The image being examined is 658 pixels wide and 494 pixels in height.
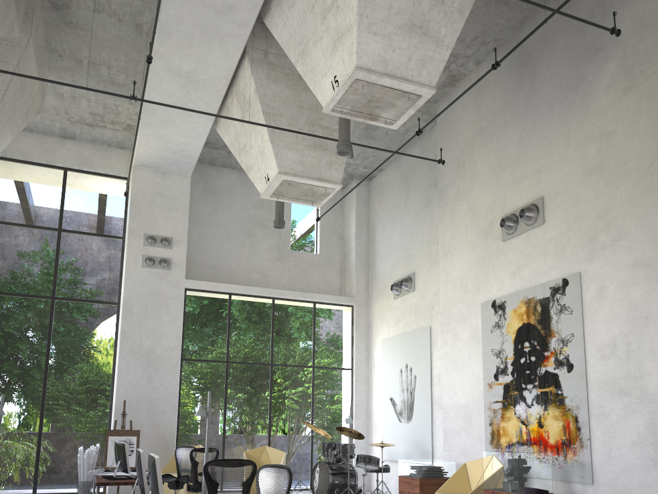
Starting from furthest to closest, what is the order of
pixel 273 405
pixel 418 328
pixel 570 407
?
pixel 273 405 → pixel 418 328 → pixel 570 407

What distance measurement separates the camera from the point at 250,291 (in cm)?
1496

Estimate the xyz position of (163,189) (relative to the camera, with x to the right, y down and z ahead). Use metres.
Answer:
(-4.09, -1.39, 14.86)

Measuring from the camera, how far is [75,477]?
26.8m

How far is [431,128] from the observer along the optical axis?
14363mm

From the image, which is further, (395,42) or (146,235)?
(146,235)

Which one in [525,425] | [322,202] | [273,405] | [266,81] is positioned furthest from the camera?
[273,405]

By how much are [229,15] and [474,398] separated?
760 cm

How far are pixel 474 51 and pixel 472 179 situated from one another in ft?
7.69

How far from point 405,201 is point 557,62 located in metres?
5.69

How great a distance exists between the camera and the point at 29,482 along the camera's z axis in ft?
83.1

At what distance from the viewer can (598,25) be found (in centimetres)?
778

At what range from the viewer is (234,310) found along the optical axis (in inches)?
1281

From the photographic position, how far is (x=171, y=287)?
1422 centimetres

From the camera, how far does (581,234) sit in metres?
8.78

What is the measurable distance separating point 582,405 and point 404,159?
8.69m

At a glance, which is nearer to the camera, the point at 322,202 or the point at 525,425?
the point at 525,425

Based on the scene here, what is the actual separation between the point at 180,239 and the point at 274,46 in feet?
18.5

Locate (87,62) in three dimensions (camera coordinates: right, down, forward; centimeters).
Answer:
(-474, -358, 1215)

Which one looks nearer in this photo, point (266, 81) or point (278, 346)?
point (266, 81)

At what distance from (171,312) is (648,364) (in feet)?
33.9

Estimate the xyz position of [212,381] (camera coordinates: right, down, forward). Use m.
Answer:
(-5.60, 6.40, 27.64)

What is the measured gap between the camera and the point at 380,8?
7.56 meters
